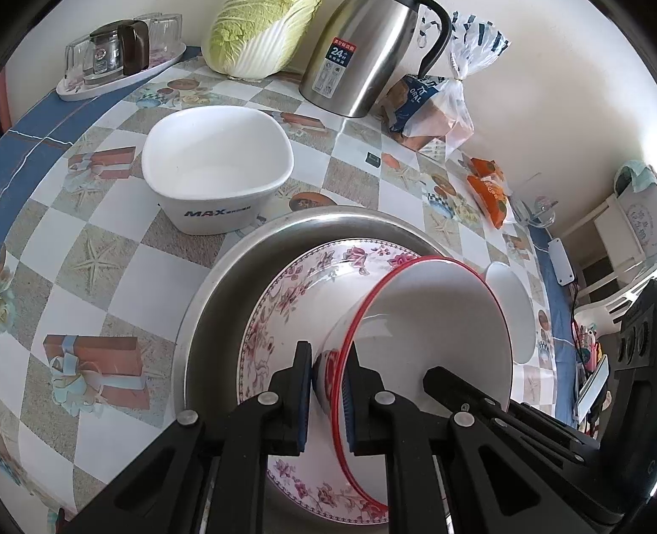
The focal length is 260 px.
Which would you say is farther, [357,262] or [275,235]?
[357,262]

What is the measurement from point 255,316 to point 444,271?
0.096 meters

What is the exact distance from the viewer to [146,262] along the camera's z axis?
6.44 inches

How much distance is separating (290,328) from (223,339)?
44mm

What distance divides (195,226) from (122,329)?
93mm

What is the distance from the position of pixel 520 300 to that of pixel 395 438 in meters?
0.290

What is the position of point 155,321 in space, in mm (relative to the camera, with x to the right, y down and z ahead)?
(-121, 36, 150)

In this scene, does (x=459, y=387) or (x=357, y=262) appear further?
(x=357, y=262)

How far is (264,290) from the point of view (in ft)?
0.428

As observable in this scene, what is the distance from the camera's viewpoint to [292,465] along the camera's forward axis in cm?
10.3

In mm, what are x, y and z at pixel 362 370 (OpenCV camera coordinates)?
(13, 40, 94)

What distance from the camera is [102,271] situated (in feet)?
0.473

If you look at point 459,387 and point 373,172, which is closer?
point 459,387

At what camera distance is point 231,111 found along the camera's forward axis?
0.184 metres

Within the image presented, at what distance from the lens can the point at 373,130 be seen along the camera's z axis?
1.218 feet

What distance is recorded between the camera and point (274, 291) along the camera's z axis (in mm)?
132

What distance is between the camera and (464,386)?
12.1 centimetres

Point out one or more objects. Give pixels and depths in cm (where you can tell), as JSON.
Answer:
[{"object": "small tray", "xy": [121, 81]}, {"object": "square white bowl marked MAX", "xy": [216, 170], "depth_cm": 22.4}, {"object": "round white bowl", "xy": [511, 309], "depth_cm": 25.6}, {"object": "floral plate", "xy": [283, 295], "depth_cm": 14.0}, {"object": "red-rimmed white bowl", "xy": [431, 330], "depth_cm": 14.6}, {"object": "steel thermos jug", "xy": [368, 46]}]
